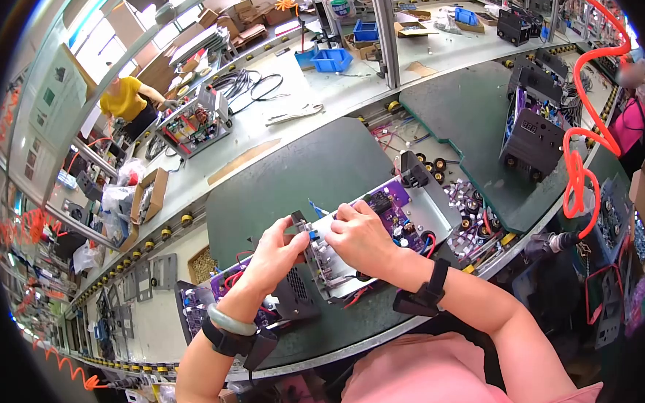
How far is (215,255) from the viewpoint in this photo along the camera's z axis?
609 millimetres

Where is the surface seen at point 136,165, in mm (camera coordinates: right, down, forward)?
(-1084, -195, 953)

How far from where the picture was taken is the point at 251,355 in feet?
0.803

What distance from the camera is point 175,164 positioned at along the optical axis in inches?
35.22

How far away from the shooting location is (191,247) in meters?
0.787

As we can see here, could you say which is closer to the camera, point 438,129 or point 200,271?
point 438,129

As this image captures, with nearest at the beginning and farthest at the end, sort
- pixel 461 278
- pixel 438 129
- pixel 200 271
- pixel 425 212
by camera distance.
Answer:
pixel 461 278, pixel 425 212, pixel 438 129, pixel 200 271

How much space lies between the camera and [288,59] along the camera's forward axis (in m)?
1.165

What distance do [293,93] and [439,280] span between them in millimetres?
853

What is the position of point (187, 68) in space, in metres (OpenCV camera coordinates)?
(-1.224, -1.171, 1.472)

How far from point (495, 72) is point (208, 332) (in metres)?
1.152

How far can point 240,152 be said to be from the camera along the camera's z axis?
0.785 meters

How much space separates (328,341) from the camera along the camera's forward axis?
42.8 centimetres

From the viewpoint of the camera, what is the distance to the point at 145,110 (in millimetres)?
1465

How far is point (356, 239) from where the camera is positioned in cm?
29.4

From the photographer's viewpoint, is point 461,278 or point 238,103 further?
point 238,103

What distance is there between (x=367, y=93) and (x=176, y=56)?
233.9 cm

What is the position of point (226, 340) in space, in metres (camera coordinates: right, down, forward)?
(-0.121, 0.175, 0.223)

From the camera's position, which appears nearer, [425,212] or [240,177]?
[425,212]

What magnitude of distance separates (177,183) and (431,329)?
1054 mm

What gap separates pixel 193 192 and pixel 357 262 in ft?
2.430

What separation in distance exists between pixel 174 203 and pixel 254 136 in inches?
17.28

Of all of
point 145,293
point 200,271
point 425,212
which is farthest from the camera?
point 145,293
